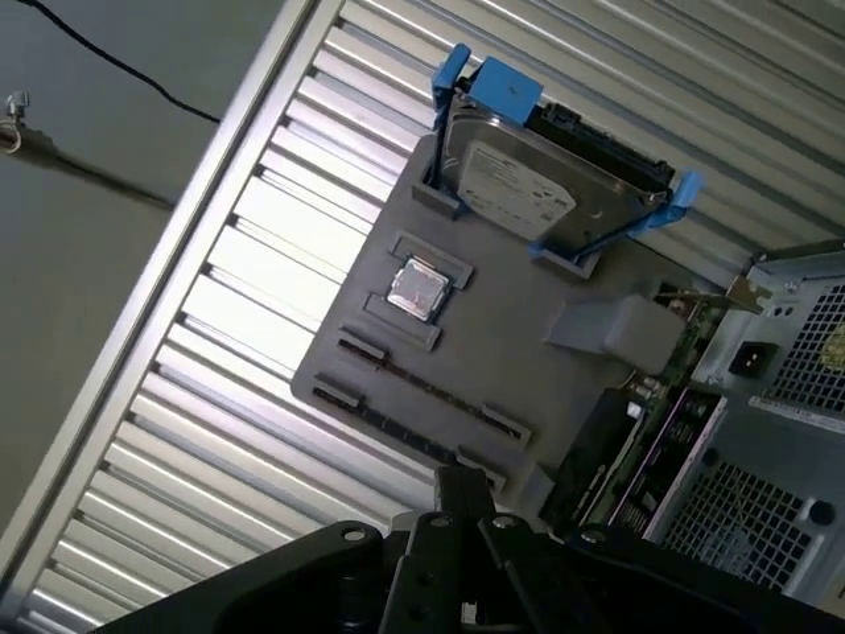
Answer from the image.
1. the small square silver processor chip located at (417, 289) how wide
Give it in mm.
About 35 millimetres across.
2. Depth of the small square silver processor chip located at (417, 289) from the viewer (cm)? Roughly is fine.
It's roughly 35 centimetres from the lens.
